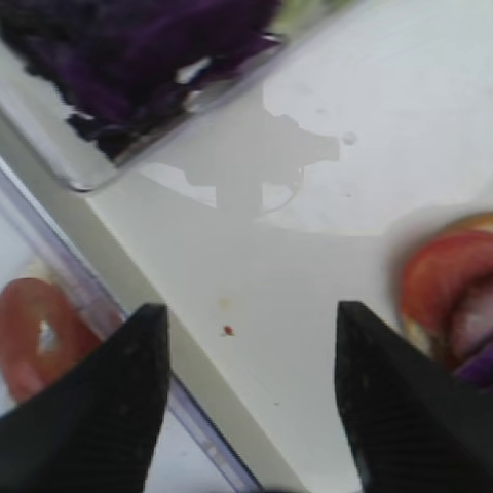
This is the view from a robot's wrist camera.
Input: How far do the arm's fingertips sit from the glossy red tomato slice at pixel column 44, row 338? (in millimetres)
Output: ~122 mm
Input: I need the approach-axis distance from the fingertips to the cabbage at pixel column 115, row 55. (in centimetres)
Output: ~8.6 cm
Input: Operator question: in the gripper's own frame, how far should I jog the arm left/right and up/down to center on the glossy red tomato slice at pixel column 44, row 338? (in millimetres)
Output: left 84 mm, down 49 mm
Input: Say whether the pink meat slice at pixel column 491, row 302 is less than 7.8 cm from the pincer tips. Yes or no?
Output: no
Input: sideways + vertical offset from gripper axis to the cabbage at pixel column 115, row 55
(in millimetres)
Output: left 48 mm, up 60 mm
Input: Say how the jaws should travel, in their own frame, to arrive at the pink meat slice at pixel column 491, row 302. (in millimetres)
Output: right 102 mm, down 39 mm, forward 84 mm
